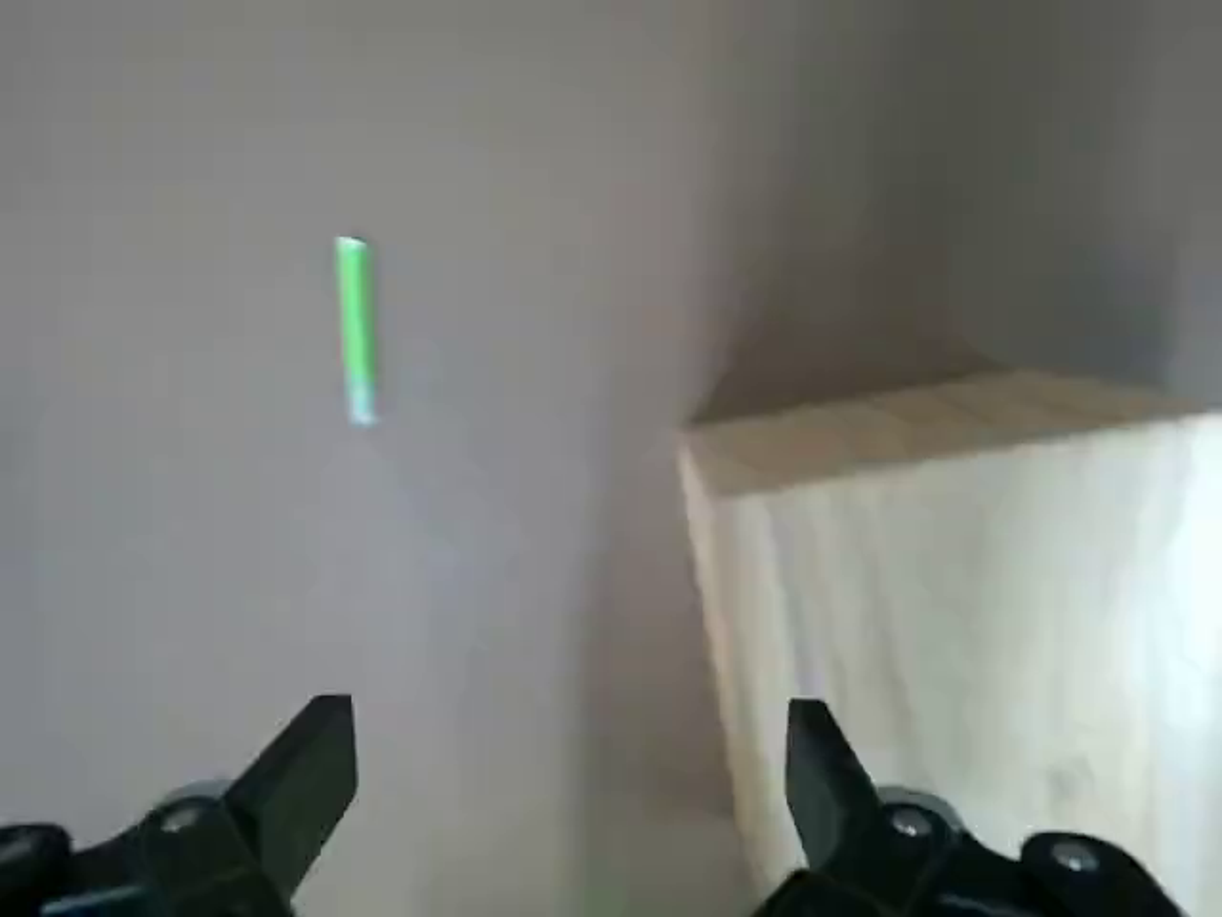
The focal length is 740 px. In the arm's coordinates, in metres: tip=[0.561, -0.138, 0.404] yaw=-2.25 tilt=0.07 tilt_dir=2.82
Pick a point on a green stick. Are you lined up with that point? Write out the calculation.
Green stick: at (354, 325)
Where the gripper would land: (598, 433)
Offset right in the image ≈ -0.174 m
Offset up in the image ≈ 0.080 m
Image right, in the arm's axes = (cos(yaw), sin(yaw)) = (cos(-2.25), sin(-2.25)) = (-0.628, -0.778)
Image up, in the arm's axes = (-sin(yaw), cos(yaw)) = (0.778, -0.628)
Move = offset right × image right + offset up × image up = -0.174 × (-0.628, -0.778) + 0.080 × (0.778, -0.628) = (0.172, 0.085) m
Target = tip + move = (0.561, -0.138) + (0.172, 0.085) = (0.733, -0.053) m
Distance to move = √(0.172² + 0.085²) = 0.192 m
Lined up (within 0.02 m)? 0.192 ≥ 0.02, so no
